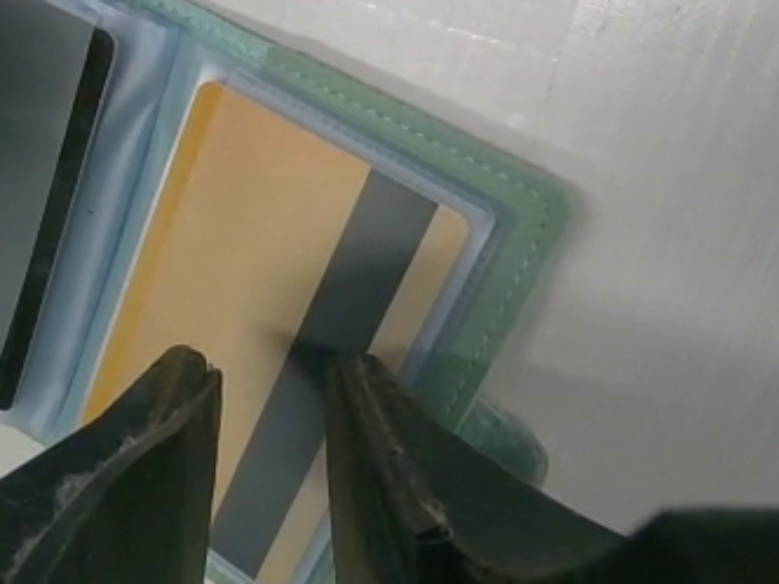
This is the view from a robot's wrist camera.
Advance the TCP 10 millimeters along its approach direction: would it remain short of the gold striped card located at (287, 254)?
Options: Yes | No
Yes
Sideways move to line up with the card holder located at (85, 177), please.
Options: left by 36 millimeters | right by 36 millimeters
left by 36 millimeters
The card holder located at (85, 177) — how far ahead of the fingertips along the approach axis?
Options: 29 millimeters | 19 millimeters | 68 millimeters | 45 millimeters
45 millimeters
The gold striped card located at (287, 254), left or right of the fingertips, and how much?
right by 3 millimeters
